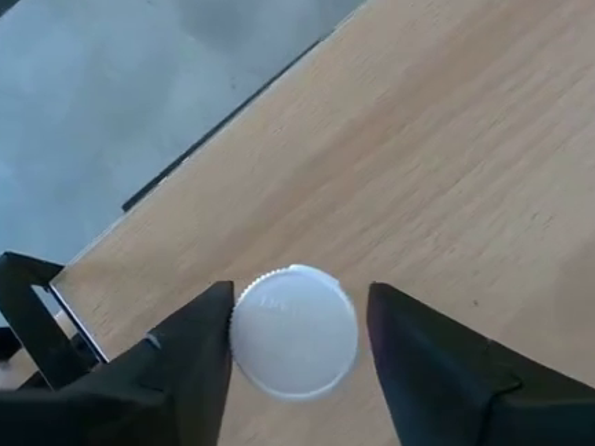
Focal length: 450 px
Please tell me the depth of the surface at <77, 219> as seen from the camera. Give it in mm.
Approx. 1192 mm.
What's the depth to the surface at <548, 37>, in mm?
Approx. 168 mm.
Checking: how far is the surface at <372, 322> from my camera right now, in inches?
Approx. 4.1 in.
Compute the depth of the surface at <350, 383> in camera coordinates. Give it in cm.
Approx. 14.3 cm.
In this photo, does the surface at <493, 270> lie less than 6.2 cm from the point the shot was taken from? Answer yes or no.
No.
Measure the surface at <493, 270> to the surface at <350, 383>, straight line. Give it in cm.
Approx. 6.0 cm.
